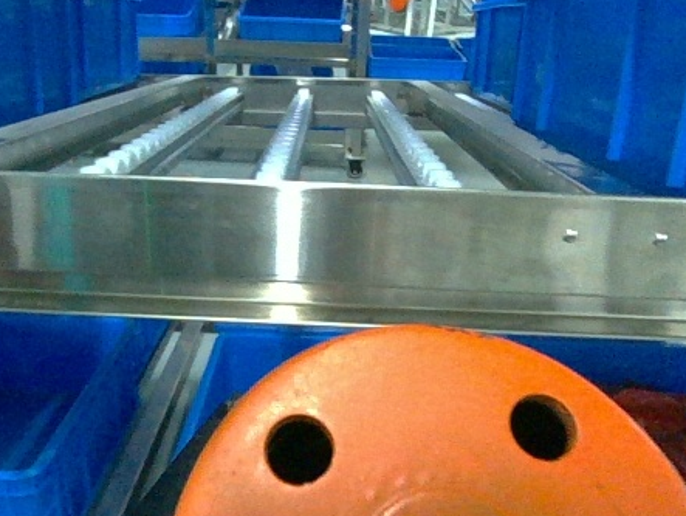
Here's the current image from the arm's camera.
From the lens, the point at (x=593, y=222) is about 40.2 cm away.
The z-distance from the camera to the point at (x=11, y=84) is 65.0 cm.
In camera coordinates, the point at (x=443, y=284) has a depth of 41.6 cm.
